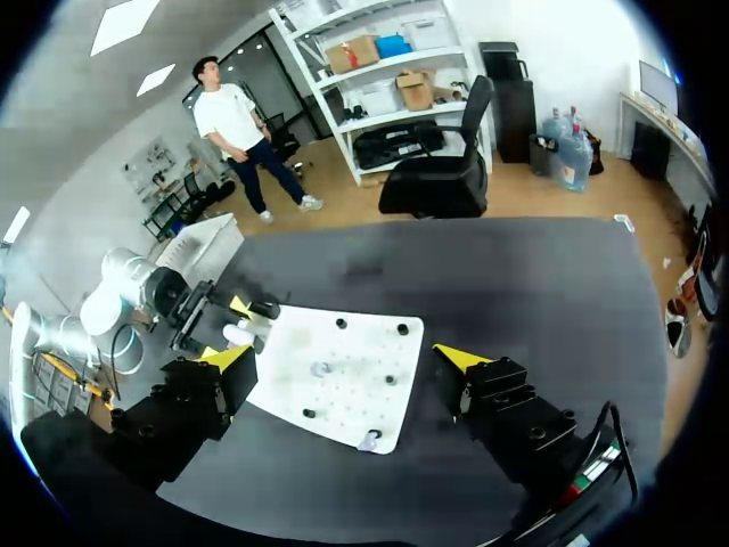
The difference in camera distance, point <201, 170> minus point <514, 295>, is 3511 millimetres.
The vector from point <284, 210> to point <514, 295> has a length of 2389 millimetres.
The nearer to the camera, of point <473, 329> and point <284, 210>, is point <473, 329>.
